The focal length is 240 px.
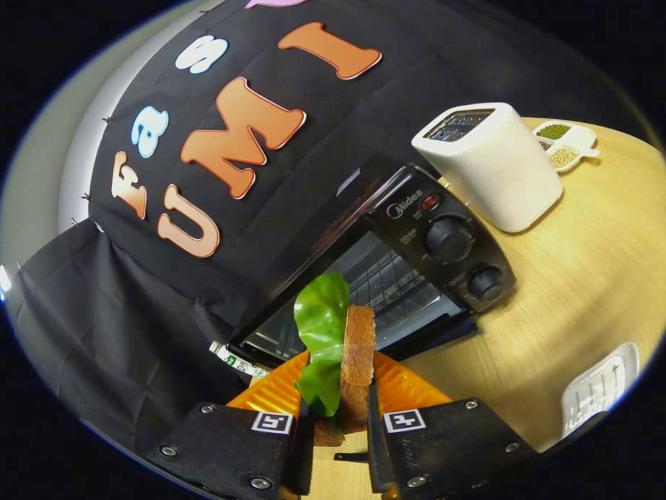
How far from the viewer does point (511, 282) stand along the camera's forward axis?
178mm

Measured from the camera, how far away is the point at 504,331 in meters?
0.181

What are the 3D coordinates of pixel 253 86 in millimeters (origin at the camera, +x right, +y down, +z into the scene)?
(-215, -506, 459)

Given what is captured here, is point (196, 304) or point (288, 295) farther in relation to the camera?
point (196, 304)

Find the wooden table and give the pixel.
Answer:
(588, 275)

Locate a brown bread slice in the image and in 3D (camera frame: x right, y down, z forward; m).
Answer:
[359, 354], at (0.013, 0.059, 0.106)

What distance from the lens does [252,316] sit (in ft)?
0.806

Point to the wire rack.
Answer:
(371, 282)

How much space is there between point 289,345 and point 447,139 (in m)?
0.382

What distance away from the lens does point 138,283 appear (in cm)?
78.9

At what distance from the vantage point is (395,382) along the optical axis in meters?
0.094

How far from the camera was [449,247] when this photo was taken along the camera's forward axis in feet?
0.519

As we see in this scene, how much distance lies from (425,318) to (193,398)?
39.06 inches

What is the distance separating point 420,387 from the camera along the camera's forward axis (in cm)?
8.6

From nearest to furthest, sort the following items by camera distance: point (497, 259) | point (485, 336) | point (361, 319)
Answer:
point (361, 319) → point (497, 259) → point (485, 336)

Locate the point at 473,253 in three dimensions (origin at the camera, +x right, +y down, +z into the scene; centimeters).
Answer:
(11.2, 0.2, 16.5)

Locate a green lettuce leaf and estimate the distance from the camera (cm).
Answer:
(322, 324), 12.9 cm

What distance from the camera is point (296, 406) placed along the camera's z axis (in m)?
0.077

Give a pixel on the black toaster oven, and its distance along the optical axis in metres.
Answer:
[416,238], 0.164 metres

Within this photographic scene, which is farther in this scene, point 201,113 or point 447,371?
point 201,113

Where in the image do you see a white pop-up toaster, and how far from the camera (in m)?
(491, 162), 0.185 m

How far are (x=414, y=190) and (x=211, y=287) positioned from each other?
0.964 metres

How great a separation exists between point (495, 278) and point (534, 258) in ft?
0.306
